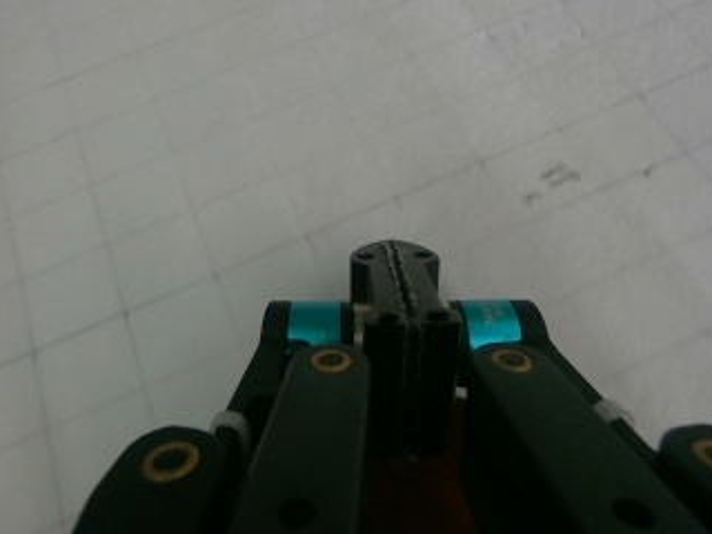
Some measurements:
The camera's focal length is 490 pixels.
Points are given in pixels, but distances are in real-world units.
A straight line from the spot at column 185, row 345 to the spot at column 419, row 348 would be 6.3 cm long.
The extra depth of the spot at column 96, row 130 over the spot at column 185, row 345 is 2.3 cm.
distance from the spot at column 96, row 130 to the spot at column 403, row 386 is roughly 11.6 cm
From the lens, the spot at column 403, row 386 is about 7.3 cm away.
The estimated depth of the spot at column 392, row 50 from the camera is 13.8 cm.
